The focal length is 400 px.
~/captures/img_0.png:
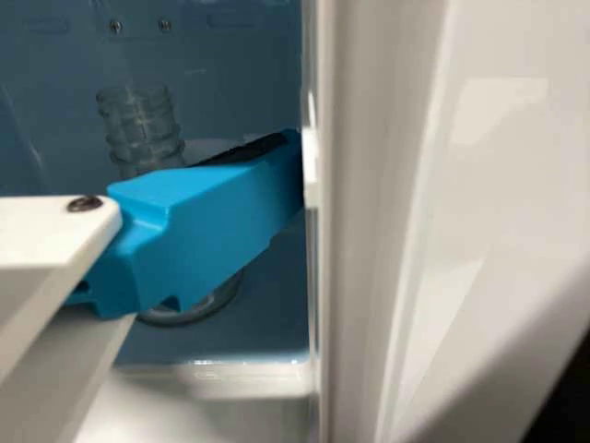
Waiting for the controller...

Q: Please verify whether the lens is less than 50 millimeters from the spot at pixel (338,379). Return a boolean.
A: False
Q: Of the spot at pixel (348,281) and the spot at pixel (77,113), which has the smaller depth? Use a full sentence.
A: When the spot at pixel (348,281) and the spot at pixel (77,113) are compared by distance to the camera, the closer is the spot at pixel (348,281).
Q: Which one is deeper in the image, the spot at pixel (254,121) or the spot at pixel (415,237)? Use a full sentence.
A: Of the spot at pixel (415,237) and the spot at pixel (254,121), the one farther from the camera is the spot at pixel (254,121).
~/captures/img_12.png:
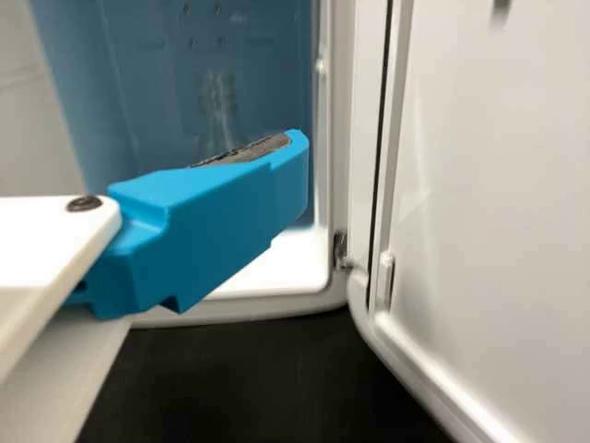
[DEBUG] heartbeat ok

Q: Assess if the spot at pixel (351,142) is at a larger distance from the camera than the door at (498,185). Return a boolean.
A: True
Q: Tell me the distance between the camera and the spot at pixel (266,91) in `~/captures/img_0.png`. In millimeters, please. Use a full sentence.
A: From where the picture was taken, the spot at pixel (266,91) in `~/captures/img_0.png` is about 270 millimeters away.
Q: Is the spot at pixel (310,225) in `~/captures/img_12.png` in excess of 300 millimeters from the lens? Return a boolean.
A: True
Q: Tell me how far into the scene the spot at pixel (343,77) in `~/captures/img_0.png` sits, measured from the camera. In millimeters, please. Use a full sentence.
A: The camera sees the spot at pixel (343,77) in `~/captures/img_0.png` at a depth of 62 millimeters.
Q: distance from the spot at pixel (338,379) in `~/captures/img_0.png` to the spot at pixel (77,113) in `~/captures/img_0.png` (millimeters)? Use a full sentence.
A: The actual distance between the spot at pixel (338,379) in `~/captures/img_0.png` and the spot at pixel (77,113) in `~/captures/img_0.png` is close to 260 millimeters.
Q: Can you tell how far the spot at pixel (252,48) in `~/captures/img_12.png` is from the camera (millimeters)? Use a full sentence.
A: The spot at pixel (252,48) in `~/captures/img_12.png` has a depth from the camera of 424 millimeters.
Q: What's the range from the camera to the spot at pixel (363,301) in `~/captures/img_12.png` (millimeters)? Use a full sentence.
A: The distance between the lens and the spot at pixel (363,301) in `~/captures/img_12.png` is 282 millimeters.
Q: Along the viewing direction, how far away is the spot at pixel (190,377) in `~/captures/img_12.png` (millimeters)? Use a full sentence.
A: The range from the camera to the spot at pixel (190,377) in `~/captures/img_12.png` is 287 millimeters.
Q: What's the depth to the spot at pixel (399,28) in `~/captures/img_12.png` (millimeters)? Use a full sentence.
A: The distance between the lens and the spot at pixel (399,28) in `~/captures/img_12.png` is 192 millimeters.
